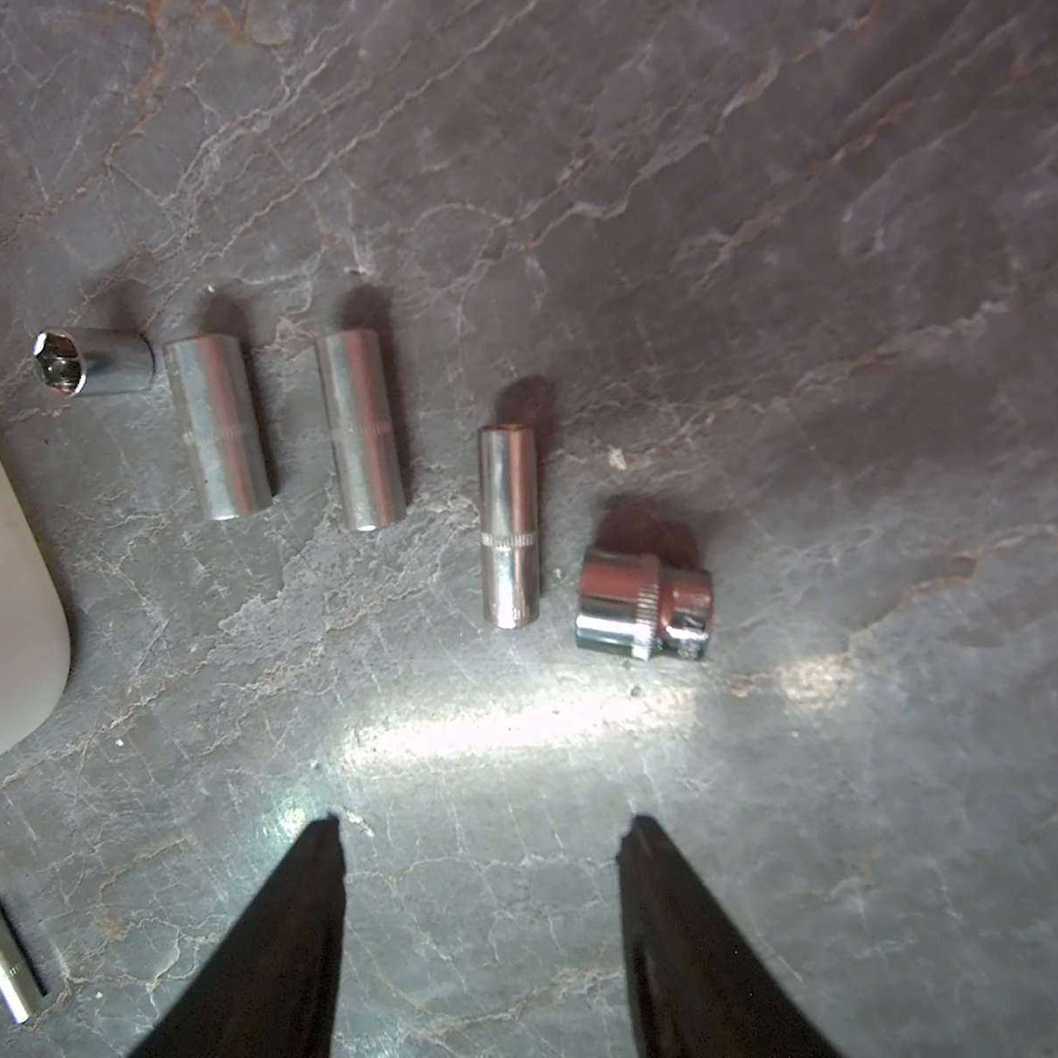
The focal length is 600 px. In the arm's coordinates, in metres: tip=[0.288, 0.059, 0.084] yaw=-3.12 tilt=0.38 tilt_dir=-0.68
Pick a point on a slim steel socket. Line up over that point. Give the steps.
Slim steel socket: at (352, 361)
Spot straight below the gripper: (557, 655)
Error right in the image ≈ -0.051 m
Error up in the image ≈ 0.074 m
Image right, in the arm's axes = (cos(yaw), sin(yaw)) = (cos(-3.12), sin(-3.12)) = (-1.000, -0.022)
Image up, in the arm's axes = (-sin(yaw), cos(yaw)) = (0.022, -1.000)
Move = error right × image right + error up × image up = -0.051 × (-1.000, -0.022) + 0.074 × (0.022, -1.000) = (0.053, -0.073) m
Goal = tip + move = (0.288, 0.059) + (0.053, -0.073) = (0.341, -0.014) m
Distance to move = √(0.053² + (-0.073)²) = 0.090 m
Lined up before the move (within 0.02 m)? 0.090 ≥ 0.02, so no
